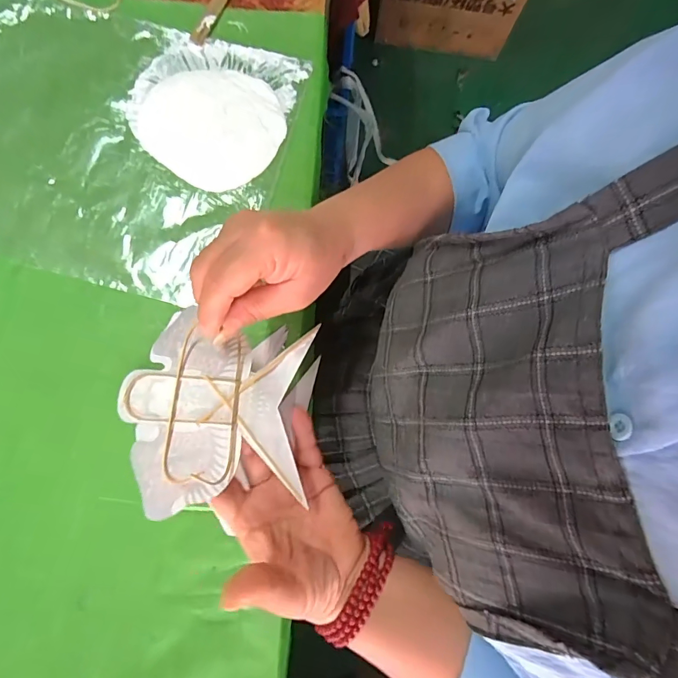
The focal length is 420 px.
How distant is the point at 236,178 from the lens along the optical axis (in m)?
0.414

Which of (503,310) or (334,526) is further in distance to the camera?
(334,526)

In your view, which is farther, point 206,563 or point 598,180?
point 206,563

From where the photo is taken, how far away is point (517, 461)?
0.760 feet

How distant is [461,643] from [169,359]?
0.264 metres

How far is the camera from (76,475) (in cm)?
36.8

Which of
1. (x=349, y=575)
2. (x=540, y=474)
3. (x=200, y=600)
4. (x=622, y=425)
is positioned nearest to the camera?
(x=622, y=425)

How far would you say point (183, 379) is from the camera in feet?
0.937

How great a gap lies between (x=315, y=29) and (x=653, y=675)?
1.869 ft

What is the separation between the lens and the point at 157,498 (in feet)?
0.862

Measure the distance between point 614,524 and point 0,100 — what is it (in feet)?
2.000

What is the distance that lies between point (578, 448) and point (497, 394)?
0.045 metres

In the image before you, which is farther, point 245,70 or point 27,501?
point 245,70

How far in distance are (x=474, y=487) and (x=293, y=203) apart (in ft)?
0.990

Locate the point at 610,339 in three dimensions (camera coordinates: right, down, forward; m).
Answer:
(0.133, -0.001, 0.206)

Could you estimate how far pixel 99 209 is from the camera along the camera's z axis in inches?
15.67

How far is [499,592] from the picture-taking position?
245 millimetres

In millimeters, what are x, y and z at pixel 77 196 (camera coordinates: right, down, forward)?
(-252, -139, 402)

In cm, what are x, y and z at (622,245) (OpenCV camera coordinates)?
(14.0, -4.7, 20.3)

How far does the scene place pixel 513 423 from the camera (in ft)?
0.755

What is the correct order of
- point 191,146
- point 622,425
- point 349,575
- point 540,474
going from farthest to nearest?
1. point 191,146
2. point 349,575
3. point 540,474
4. point 622,425

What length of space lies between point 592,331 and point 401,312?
5.38 inches

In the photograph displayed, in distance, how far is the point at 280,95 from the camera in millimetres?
428
